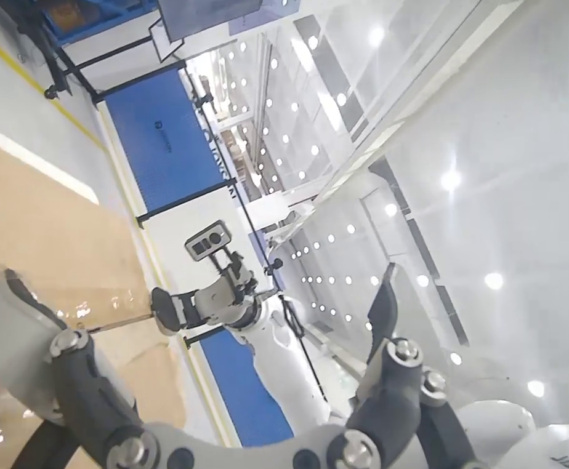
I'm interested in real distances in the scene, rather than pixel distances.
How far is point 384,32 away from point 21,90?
185.58 inches

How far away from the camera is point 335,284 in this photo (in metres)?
7.632

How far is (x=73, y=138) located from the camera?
218.7 cm

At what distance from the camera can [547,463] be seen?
10.54 inches

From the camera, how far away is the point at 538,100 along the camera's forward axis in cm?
399.6

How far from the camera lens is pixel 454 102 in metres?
4.812

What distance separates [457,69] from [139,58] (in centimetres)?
435.6

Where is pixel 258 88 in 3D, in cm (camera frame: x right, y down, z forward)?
(-49.0, -278.2, 574.9)

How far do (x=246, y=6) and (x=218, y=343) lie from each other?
3.016m

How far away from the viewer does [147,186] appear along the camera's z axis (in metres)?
3.025

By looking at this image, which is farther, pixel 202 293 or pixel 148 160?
pixel 148 160

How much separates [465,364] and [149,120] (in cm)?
684.5

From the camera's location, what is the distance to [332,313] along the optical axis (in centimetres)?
756.7

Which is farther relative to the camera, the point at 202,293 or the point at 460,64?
the point at 460,64

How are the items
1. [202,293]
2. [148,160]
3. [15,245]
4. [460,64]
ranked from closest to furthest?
[15,245] → [202,293] → [148,160] → [460,64]

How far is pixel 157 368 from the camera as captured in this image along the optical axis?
0.875ft

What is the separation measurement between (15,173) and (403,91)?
5.512m

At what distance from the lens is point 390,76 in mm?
4835

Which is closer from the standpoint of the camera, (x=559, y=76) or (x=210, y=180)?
(x=210, y=180)

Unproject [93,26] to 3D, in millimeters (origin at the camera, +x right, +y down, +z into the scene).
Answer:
(-1635, -1816, 2388)

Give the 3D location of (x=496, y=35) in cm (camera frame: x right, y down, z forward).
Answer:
(281.3, -264.0, 418.8)

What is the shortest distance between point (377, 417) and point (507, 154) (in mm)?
5450

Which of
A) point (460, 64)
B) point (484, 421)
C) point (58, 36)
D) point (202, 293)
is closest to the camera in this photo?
point (202, 293)
